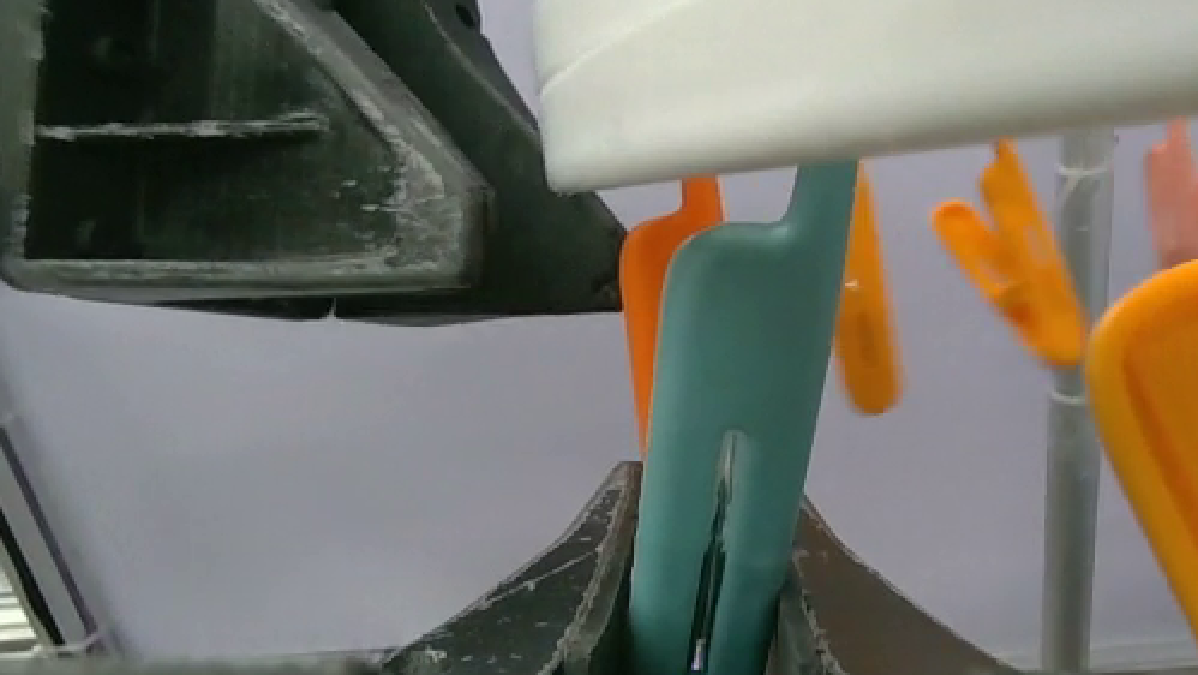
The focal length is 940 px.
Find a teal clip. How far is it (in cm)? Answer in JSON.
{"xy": [735, 371], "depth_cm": 9.4}
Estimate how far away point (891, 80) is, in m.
0.063
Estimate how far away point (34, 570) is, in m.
0.650
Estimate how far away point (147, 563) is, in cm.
67.1
